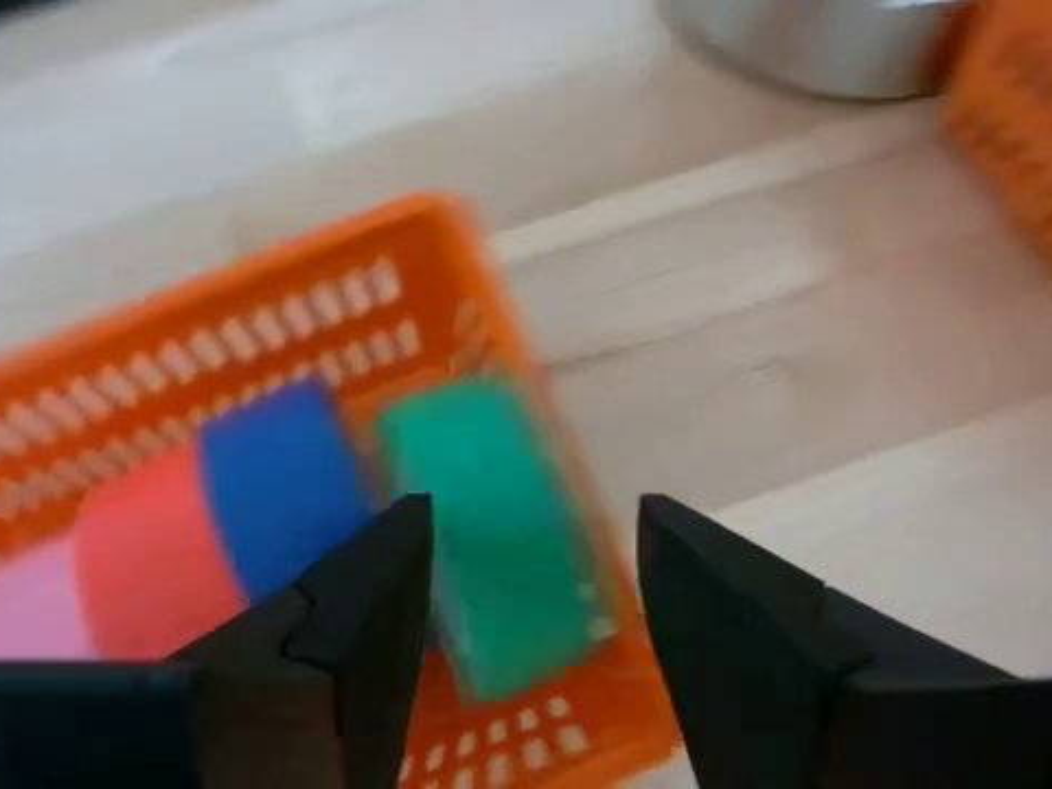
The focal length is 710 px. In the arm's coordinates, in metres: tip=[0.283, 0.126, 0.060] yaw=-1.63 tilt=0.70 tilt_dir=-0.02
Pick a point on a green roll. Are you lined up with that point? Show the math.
Green roll: at (485, 470)
Spot straight below the gripper: (528, 539)
Offset right in the image ≈ -0.007 m
Offset up in the image ≈ 0.013 m
Image right, in the arm's axes = (cos(yaw), sin(yaw)) = (cos(-1.63), sin(-1.63)) = (-0.059, -0.998)
Image up, in the arm's axes = (-sin(yaw), cos(yaw)) = (0.998, -0.059)
Move = offset right * image right + offset up * image up = -0.007 * (-0.059, -0.998) + 0.013 * (0.998, -0.059) = (0.013, 0.006) m
Target = tip + move = (0.283, 0.126) + (0.013, 0.006) = (0.296, 0.132) m
Distance to move = sqrt(0.013^2 + 0.006^2) = 0.014 m
Lined up (within 0.02 m)? 0.014 < 0.02, so yes
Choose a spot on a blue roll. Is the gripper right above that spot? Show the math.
Blue roll: at (283, 470)
Spot straight below the gripper: (528, 539)
Offset right in the image ≈ -0.042 m
Offset up in the image ≈ 0.012 m
Image right, in the arm's axes = (cos(yaw), sin(yaw)) = (cos(-1.63), sin(-1.63)) = (-0.059, -0.998)
Image up, in the arm's axes = (-sin(yaw), cos(yaw)) = (0.998, -0.059)
Move = offset right * image right + offset up * image up = -0.042 * (-0.059, -0.998) + 0.012 * (0.998, -0.059) = (0.014, 0.041) m
Target = tip + move = (0.283, 0.126) + (0.014, 0.041) = (0.297, 0.167) m
Distance to move = sqrt(0.014^2 + 0.041^2) = 0.043 m
Lined up (within 0.02 m)? 0.043 >= 0.02, so no
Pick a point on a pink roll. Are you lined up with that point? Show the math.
Pink roll: at (1, 627)
Spot straight below the gripper: (528, 539)
Offset right in the image ≈ -0.088 m
Offset up in the image ≈ -0.014 m
Image right, in the arm's axes = (cos(yaw), sin(yaw)) = (cos(-1.63), sin(-1.63)) = (-0.059, -0.998)
Image up, in the arm's axes = (-sin(yaw), cos(yaw)) = (0.998, -0.059)
Move = offset right * image right + offset up * image up = -0.088 * (-0.059, -0.998) + (-0.014) * (0.998, -0.059) = (-0.009, 0.089) m
Target = tip + move = (0.283, 0.126) + (-0.009, 0.089) = (0.274, 0.215) m
Distance to move = sqrt((-0.009)^2 + 0.089^2) = 0.089 m
Lined up (within 0.02 m)? 0.089 >= 0.02, so no
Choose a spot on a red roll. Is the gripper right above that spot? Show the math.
Red roll: at (154, 562)
Spot straight below the gripper: (528, 539)
Offset right in the image ≈ -0.062 m
Offset up in the image ≈ -0.005 m
Image right, in the arm's axes = (cos(yaw), sin(yaw)) = (cos(-1.63), sin(-1.63)) = (-0.059, -0.998)
Image up, in the arm's axes = (-sin(yaw), cos(yaw)) = (0.998, -0.059)
Move = offset right * image right + offset up * image up = -0.062 * (-0.059, -0.998) + (-0.005) * (0.998, -0.059) = (-0.001, 0.062) m
Target = tip + move = (0.283, 0.126) + (-0.001, 0.062) = (0.282, 0.188) m
Distance to move = sqrt((-0.001)^2 + 0.062^2) = 0.062 m
Lined up (within 0.02 m)? 0.062 >= 0.02, so no
